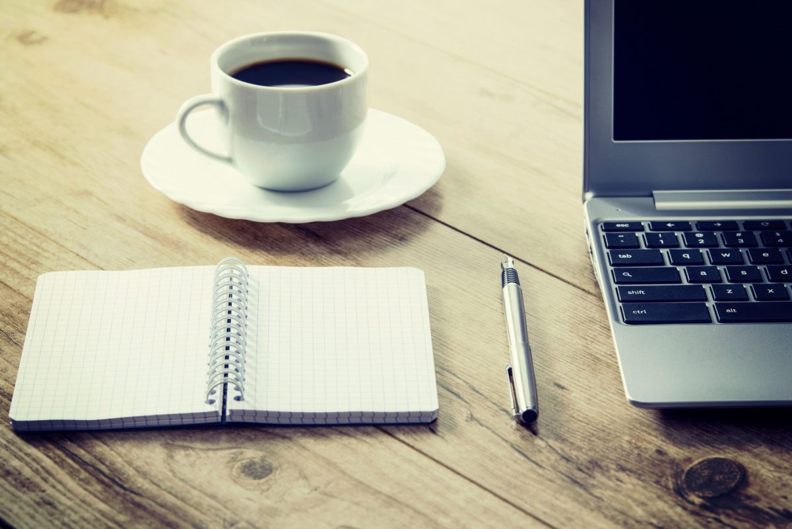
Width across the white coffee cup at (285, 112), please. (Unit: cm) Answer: 9.6 cm
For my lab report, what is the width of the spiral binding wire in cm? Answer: 1.5 cm
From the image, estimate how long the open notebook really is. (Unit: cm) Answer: 17.8 cm
